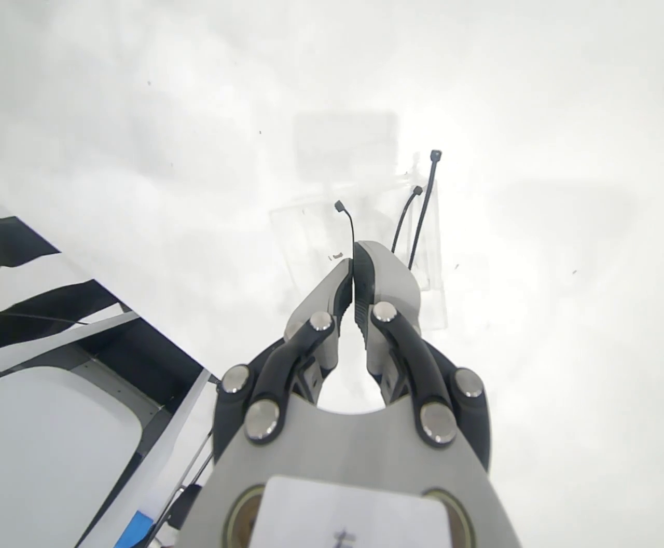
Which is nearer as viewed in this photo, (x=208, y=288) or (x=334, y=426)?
(x=334, y=426)

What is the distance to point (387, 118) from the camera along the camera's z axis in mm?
141

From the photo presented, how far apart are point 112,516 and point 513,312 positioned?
1.417ft

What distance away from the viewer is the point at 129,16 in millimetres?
138

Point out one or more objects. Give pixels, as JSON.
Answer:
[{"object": "clear plastic holder", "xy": [311, 234]}, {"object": "thin black zip tie", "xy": [339, 206]}]

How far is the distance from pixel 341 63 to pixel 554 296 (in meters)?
0.211

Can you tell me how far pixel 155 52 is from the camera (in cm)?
14.4

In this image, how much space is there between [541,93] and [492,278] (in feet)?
0.375

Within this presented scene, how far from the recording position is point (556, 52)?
0.394 feet

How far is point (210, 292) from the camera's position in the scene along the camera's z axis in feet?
0.693

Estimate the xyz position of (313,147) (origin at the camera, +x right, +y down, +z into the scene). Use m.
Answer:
(-0.026, -0.072, 0.153)

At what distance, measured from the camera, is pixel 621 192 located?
5.48 inches

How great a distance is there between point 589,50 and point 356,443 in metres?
0.203

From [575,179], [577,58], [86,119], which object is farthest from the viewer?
[86,119]

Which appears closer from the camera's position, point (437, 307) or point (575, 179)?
point (575, 179)

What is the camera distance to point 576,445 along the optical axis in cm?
21.9

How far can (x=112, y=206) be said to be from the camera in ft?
0.622

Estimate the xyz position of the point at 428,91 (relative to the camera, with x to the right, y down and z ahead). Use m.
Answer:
(0.044, -0.095, 0.133)
